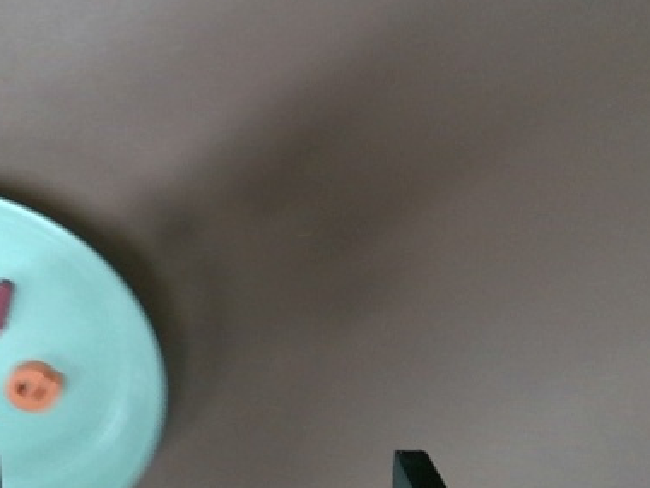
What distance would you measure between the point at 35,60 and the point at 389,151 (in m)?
0.160

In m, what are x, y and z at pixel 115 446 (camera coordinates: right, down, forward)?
(-0.105, 0.101, 0.325)

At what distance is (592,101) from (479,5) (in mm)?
71

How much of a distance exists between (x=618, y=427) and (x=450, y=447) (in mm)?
93

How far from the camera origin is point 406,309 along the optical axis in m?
0.340

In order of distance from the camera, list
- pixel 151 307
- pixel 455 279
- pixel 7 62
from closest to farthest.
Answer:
pixel 7 62 < pixel 151 307 < pixel 455 279

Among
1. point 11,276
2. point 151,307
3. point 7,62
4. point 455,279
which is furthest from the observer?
point 455,279

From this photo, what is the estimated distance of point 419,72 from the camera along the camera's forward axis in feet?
0.968

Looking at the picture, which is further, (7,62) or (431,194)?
(431,194)

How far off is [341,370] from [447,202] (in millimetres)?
101

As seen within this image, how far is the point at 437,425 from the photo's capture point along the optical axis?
0.370m

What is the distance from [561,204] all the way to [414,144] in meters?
0.080

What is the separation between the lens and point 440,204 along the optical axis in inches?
12.63

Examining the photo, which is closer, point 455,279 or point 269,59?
point 269,59

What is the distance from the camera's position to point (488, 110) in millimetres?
307

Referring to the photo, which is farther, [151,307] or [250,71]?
[151,307]

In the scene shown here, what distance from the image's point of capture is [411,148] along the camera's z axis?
0.308 meters

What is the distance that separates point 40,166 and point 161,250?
0.220 feet

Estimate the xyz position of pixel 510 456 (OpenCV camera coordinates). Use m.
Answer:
(0.101, 0.117, 0.386)

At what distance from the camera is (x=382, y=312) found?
0.338m

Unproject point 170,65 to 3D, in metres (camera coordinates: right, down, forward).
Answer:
(-0.066, -0.076, 0.275)

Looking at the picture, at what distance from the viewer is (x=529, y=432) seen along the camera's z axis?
381 millimetres

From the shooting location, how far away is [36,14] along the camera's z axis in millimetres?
257
